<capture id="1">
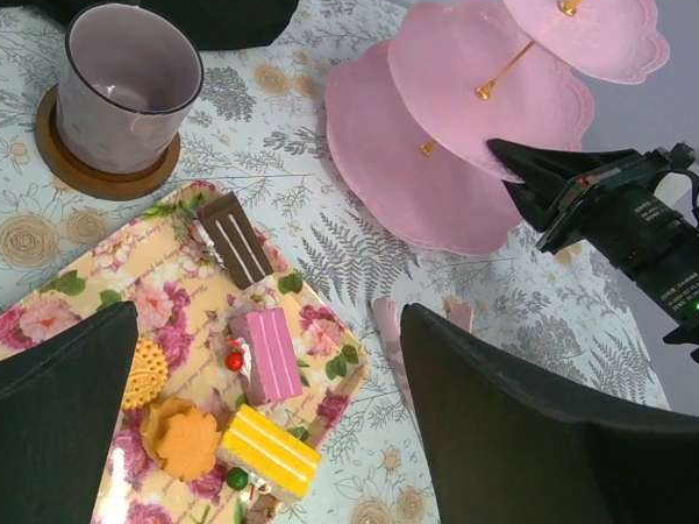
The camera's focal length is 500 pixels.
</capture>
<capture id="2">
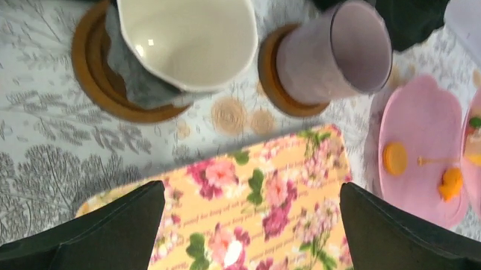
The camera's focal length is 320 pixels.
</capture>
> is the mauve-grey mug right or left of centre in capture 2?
right
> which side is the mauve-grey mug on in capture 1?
left
